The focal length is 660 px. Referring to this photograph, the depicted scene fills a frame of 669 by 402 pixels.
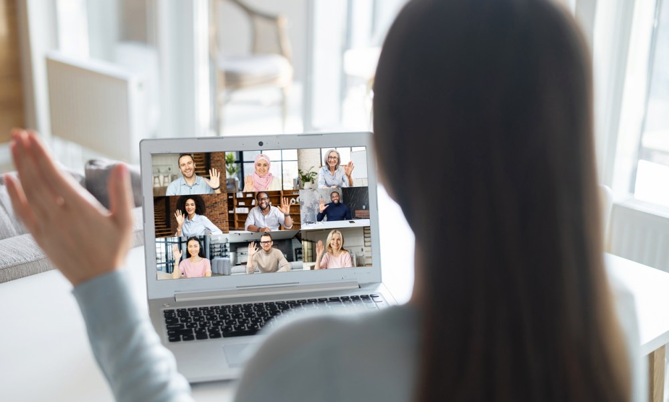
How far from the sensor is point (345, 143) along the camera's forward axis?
50.4 inches

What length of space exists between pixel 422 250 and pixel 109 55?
14.5 ft

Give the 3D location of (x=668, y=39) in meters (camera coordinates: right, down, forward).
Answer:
(1.08, -0.52, 2.14)

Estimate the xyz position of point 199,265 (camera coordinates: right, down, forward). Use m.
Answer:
(-0.24, 0.12, 1.20)

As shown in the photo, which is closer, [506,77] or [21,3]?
[506,77]

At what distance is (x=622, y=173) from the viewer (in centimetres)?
229

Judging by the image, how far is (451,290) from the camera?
1.67ft

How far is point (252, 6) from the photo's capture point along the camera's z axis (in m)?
3.86

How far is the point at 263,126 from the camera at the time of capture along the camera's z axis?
13.9 feet

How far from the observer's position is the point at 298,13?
3.82m

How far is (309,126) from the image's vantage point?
12.9 feet

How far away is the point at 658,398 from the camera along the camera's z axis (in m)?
1.40

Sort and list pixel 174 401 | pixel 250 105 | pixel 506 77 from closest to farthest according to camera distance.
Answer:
1. pixel 506 77
2. pixel 174 401
3. pixel 250 105

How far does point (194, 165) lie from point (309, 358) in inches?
29.5

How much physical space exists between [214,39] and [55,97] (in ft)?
4.31

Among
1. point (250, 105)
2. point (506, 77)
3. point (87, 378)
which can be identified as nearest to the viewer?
point (506, 77)

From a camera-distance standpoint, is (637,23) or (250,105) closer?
(637,23)

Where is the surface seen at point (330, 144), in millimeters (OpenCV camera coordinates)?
(-7, -109, 1274)

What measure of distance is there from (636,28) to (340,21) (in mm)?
1845

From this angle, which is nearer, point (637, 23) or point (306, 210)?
point (306, 210)

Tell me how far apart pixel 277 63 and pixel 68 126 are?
5.11ft

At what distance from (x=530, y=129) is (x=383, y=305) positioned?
2.41 feet

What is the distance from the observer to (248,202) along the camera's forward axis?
1.21 meters
